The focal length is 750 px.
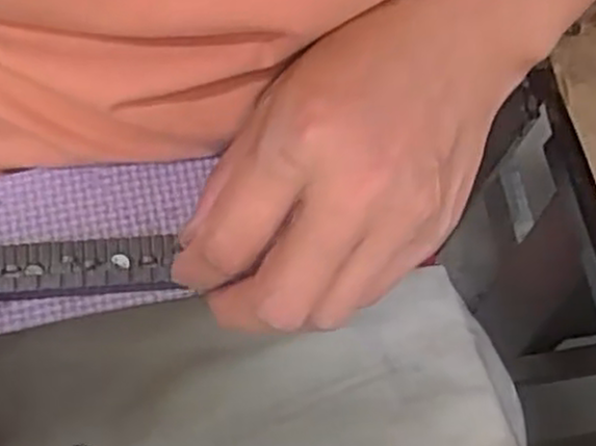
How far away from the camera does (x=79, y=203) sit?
28.6cm

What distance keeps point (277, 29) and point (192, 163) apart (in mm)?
75

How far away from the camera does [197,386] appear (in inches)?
10.08

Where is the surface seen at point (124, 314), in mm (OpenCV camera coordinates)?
(-62, 33, 263)

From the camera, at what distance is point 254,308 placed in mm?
216

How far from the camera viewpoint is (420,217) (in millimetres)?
226

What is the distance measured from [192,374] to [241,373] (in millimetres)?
17

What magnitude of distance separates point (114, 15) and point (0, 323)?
115mm

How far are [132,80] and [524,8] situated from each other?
129mm

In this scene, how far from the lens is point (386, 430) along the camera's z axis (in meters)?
0.26

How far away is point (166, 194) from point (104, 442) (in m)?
0.10

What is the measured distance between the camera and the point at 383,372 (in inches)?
10.56

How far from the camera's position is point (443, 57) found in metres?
0.24

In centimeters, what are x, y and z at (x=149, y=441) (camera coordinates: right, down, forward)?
(-5.1, 7.4, 24.7)

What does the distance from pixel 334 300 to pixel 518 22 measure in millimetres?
108

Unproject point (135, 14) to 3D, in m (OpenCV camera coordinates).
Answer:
(-0.049, -0.062, 0.231)

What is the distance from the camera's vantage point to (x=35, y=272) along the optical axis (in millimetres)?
261

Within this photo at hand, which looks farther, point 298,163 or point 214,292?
point 214,292

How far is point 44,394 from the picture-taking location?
0.25 m
